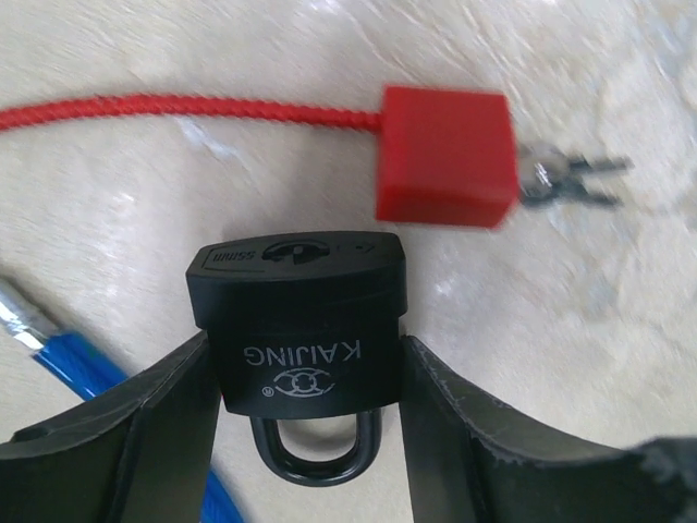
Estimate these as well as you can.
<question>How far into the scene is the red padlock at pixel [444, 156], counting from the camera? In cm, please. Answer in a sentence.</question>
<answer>It's about 10.5 centimeters away.</answer>
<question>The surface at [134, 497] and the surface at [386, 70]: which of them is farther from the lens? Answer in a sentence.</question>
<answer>That's the surface at [386, 70].</answer>
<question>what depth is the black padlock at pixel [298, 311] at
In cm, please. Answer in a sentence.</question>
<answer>It's about 11.7 centimeters away.</answer>
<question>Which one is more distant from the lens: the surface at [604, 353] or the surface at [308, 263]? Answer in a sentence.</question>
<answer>That's the surface at [604, 353].</answer>
